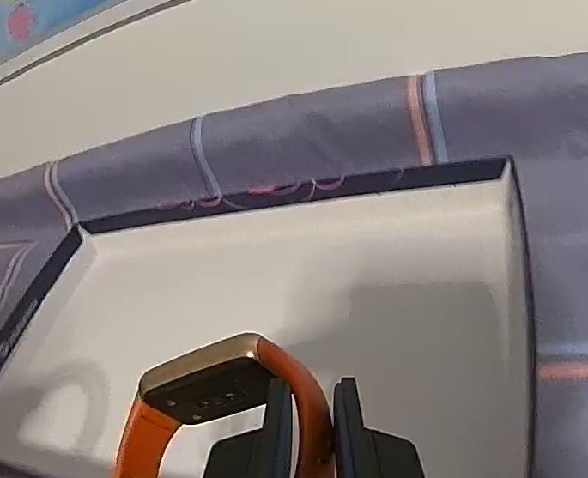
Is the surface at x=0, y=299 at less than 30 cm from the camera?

Nope.

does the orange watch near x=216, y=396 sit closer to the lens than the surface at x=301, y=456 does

Nope.

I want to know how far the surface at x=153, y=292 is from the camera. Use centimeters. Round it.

32 cm.

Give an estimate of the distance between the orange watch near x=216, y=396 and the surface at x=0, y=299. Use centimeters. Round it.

33 cm.

